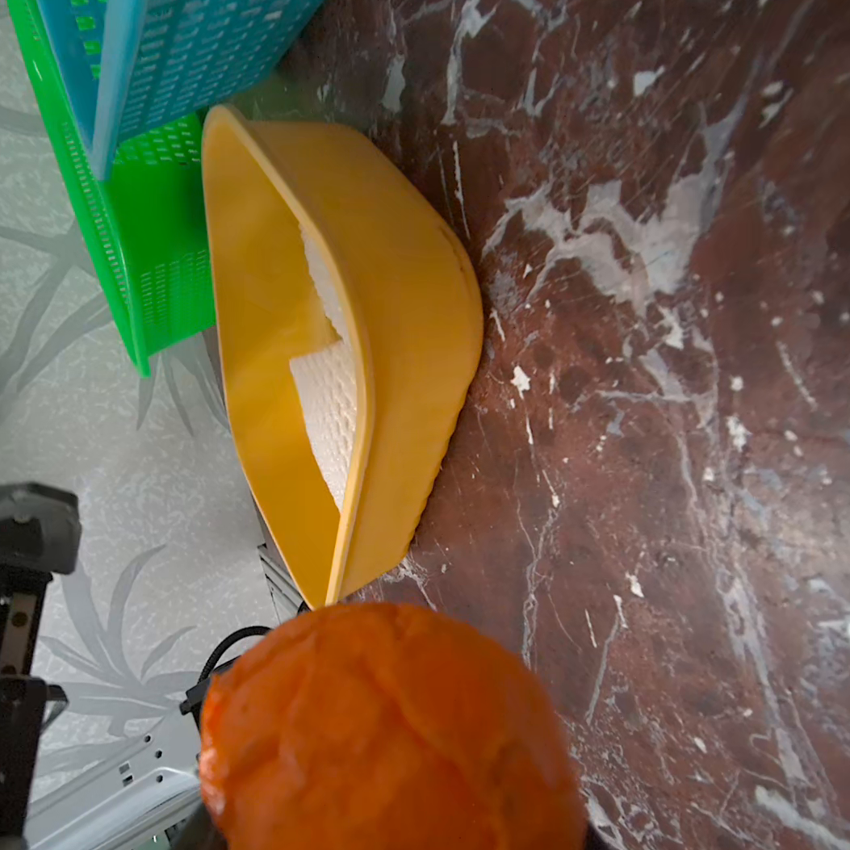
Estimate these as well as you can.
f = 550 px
To set a cup down right next to the yellow tub at 285,173, which side of the image should it go on, left or right?
A: right
B: left
B
Which side of the yellow tub at 285,173 would you tap to send it toward the middle of the picture, left or right?
A: right
B: left
B
